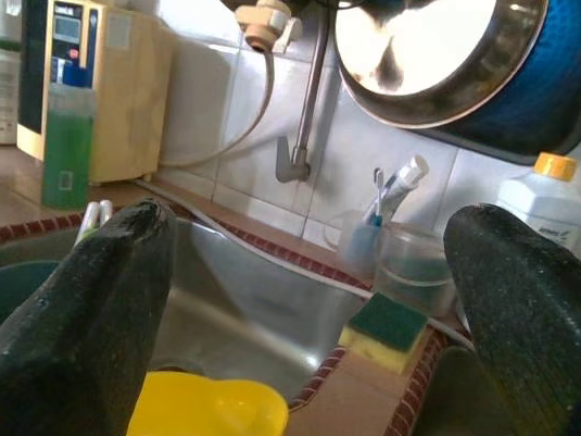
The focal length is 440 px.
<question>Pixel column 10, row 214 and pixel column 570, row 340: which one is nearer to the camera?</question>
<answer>pixel column 570, row 340</answer>
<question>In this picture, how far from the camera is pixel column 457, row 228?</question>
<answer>9.8 cm</answer>
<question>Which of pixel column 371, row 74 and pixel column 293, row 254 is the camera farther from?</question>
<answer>pixel column 293, row 254</answer>
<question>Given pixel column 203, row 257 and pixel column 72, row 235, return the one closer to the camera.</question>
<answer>pixel column 72, row 235</answer>
